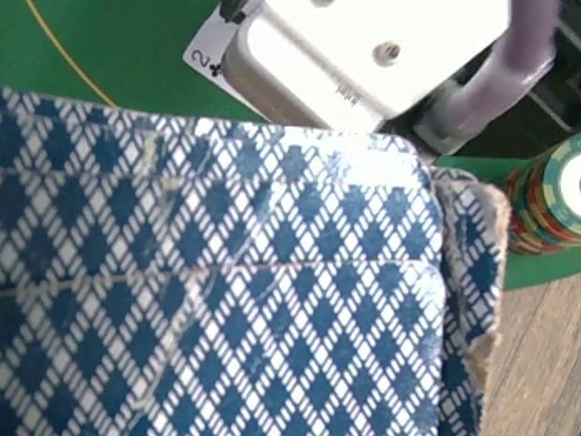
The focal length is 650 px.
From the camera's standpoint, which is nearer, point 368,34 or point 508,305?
point 368,34

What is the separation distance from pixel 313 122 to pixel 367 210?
104 millimetres

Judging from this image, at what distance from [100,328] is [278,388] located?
15 millimetres

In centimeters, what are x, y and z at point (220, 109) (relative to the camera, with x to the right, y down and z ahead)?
(-3.3, -5.0, 30.6)

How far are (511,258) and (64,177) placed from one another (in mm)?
292

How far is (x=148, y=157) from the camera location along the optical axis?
4.6 centimetres

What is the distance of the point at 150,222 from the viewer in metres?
0.045

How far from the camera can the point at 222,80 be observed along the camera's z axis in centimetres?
30.7

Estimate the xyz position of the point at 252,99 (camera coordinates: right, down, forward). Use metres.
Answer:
(-0.010, -0.029, 0.166)

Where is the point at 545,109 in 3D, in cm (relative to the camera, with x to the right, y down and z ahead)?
(7.2, -3.1, 20.2)

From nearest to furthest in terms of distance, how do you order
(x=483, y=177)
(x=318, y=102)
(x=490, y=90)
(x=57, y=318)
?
(x=57, y=318)
(x=490, y=90)
(x=318, y=102)
(x=483, y=177)

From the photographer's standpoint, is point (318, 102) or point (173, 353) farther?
point (318, 102)

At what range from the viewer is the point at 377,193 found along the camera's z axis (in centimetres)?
5.5

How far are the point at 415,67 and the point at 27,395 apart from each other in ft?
0.441

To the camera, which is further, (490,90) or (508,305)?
(508,305)

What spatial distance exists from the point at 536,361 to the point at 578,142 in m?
0.099

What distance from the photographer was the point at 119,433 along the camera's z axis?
0.138 feet

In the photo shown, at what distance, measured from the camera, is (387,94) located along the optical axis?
6.11 inches

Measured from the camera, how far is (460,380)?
56 millimetres

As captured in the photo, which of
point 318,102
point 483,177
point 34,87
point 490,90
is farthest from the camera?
point 483,177

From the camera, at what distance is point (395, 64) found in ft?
0.513

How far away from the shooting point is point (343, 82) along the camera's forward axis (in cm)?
15.5
